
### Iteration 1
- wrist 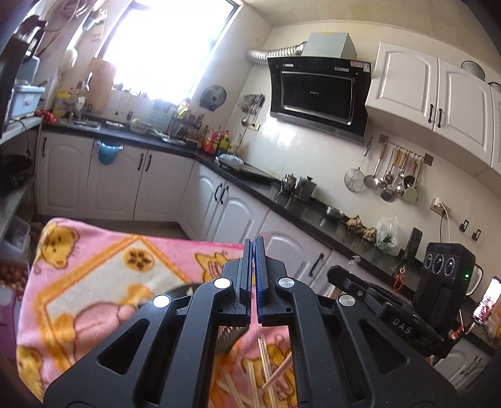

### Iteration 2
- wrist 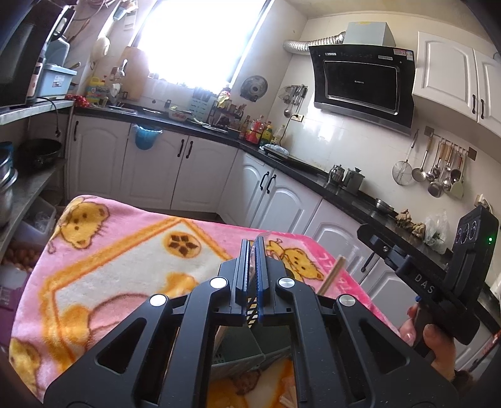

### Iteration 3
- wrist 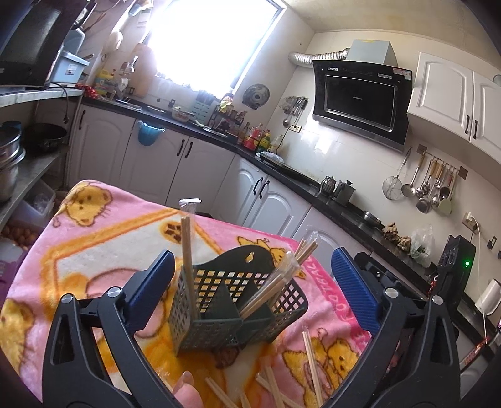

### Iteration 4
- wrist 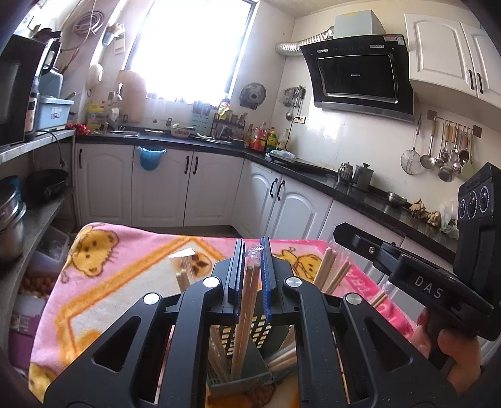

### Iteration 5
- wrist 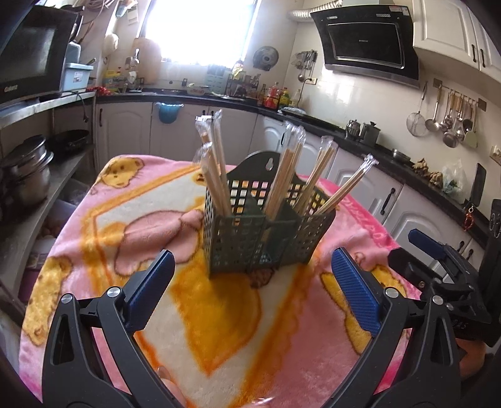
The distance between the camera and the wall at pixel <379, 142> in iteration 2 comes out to 1.114 m.
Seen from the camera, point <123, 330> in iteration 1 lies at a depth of 0.046 m.
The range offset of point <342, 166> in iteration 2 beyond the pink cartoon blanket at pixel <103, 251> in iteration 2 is 1.075 m.
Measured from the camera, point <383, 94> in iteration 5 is 1.006 m away.
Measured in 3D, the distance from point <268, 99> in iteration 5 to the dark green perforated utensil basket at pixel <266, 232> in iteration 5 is 1.736 m.
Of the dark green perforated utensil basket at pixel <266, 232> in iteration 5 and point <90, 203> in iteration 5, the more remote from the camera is point <90, 203> in iteration 5.
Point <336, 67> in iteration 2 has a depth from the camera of 1.117 m.
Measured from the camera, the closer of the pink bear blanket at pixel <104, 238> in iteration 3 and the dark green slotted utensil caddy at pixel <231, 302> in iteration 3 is the dark green slotted utensil caddy.
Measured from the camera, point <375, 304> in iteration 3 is 0.062 m away.
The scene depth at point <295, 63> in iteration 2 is 1.780 m.
